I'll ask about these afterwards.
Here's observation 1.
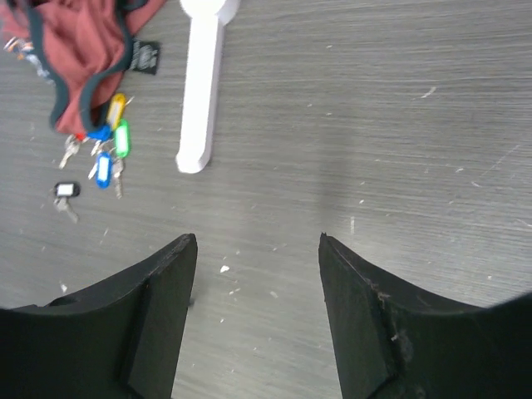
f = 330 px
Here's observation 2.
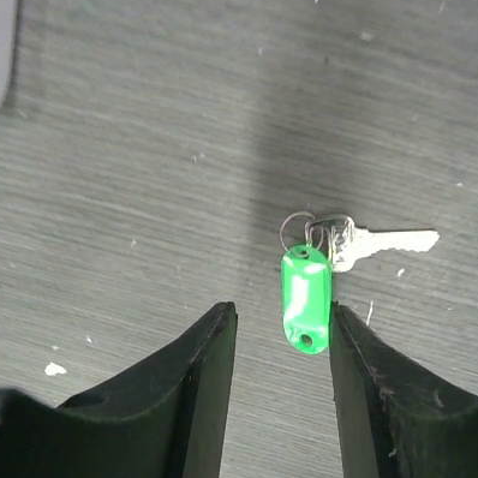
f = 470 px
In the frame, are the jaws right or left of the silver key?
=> Left
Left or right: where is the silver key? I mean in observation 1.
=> Left
